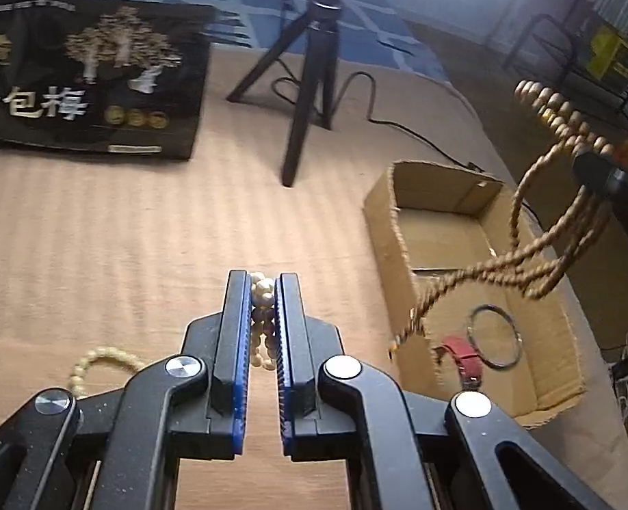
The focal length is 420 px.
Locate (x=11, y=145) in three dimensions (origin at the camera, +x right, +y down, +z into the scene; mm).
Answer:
(-280, -91, 309)

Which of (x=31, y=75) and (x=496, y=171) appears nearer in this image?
(x=31, y=75)

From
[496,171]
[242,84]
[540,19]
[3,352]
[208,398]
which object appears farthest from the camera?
[540,19]

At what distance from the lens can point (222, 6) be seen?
601mm

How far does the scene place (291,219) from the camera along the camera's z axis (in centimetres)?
39.1

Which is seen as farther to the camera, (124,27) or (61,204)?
(61,204)

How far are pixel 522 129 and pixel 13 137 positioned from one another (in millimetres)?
1663

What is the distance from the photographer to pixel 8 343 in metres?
0.235

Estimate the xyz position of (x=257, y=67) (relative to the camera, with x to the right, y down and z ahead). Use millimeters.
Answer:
(-57, -197, 412)

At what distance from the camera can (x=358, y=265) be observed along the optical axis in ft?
1.274

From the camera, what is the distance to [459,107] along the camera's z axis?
652mm

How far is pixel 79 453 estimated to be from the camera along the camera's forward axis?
6.6 centimetres

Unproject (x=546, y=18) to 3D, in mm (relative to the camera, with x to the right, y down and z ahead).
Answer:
(1118, -1008, 1504)

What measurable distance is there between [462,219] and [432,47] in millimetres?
1483

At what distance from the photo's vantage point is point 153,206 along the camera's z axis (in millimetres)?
342

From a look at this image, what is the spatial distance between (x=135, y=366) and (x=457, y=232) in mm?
350

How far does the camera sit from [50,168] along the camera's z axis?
0.318 meters

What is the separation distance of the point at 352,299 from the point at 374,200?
0.099 meters

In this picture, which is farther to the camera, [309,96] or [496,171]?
[496,171]

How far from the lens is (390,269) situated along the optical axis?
358 mm

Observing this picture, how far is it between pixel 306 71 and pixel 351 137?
0.484ft

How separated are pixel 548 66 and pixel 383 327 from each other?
2476 millimetres

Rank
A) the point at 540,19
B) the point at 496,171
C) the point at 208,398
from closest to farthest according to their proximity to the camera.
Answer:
the point at 208,398 < the point at 496,171 < the point at 540,19
